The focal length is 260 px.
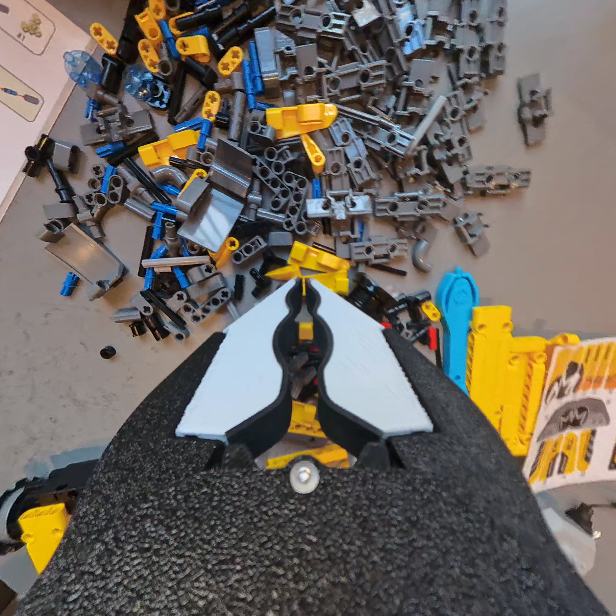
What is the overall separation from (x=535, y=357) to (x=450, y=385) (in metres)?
0.15

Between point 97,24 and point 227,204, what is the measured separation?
0.11 metres

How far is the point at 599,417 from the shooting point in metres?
0.21

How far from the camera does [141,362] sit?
177 mm

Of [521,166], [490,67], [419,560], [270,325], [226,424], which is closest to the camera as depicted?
[419,560]

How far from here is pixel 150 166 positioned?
150 mm

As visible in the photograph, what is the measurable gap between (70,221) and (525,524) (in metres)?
0.23

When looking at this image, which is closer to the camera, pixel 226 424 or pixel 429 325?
pixel 226 424

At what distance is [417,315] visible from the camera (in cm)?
17.8

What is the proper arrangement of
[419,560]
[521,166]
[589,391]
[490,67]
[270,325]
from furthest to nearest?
1. [589,391]
2. [521,166]
3. [490,67]
4. [270,325]
5. [419,560]

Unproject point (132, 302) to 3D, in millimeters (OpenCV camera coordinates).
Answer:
(-107, -3, 161)

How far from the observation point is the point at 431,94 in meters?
0.14

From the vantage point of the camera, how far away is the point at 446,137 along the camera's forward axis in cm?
14.8

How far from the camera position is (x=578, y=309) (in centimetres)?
19.3

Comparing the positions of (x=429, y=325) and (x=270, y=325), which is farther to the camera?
(x=429, y=325)

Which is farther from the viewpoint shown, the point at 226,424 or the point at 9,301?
the point at 9,301

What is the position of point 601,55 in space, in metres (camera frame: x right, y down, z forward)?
(0.175, -0.150, 0.158)

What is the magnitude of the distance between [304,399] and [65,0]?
0.26m

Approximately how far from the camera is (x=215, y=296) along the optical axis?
0.536 ft

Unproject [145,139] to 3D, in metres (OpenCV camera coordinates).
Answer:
(-0.090, -0.094, 0.146)

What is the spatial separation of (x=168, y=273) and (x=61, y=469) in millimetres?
149

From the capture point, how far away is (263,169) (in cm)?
15.2

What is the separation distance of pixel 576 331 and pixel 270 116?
0.836 ft
